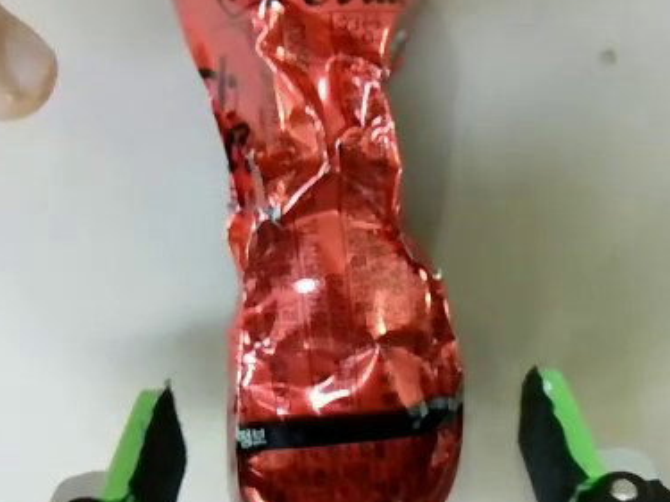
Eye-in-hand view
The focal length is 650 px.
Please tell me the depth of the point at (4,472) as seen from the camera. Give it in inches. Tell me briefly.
7.8 inches or so.
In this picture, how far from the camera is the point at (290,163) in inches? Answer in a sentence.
The depth is 4.1 inches.
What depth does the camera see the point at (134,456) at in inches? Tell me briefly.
About 4.5 inches.
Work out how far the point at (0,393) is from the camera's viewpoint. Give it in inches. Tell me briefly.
Close to 7.4 inches.
